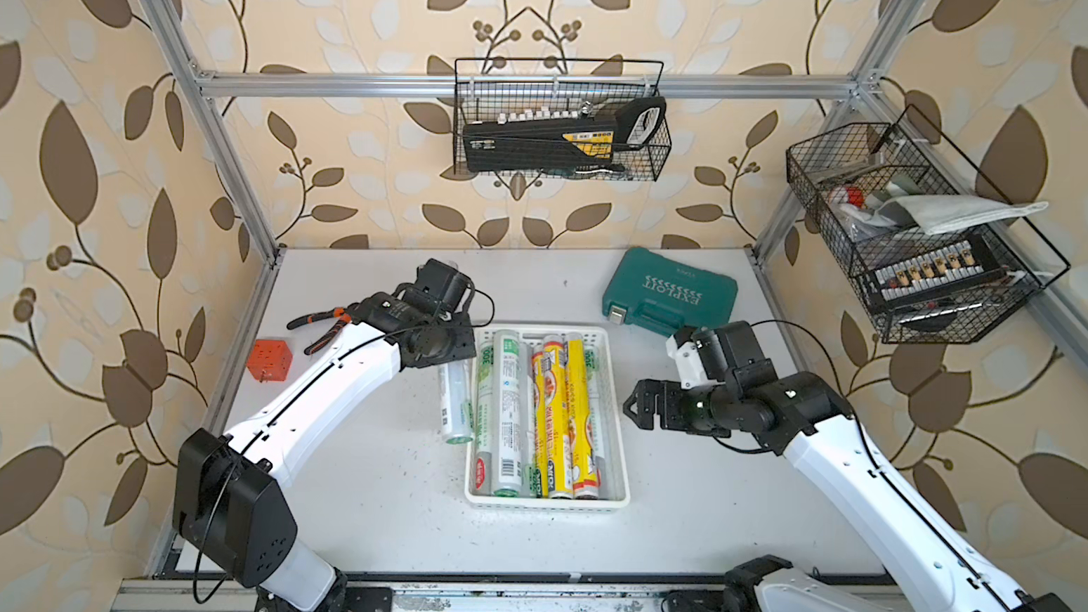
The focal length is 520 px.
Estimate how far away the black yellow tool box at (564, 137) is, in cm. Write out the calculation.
Actual size ≈ 9.5 cm
Edges: (562, 107), (567, 167)
Size in the image = √((567 − 562)² + (167 − 107)²) = 60 px
Distance = focal length × actual size ÷ size in the image = 520 × 9.5 ÷ 60 = 82.3 cm
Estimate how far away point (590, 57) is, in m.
0.903
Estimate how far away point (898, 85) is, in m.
0.870
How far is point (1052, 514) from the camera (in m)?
0.633
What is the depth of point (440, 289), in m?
0.624
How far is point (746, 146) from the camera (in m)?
1.050
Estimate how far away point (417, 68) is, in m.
0.927
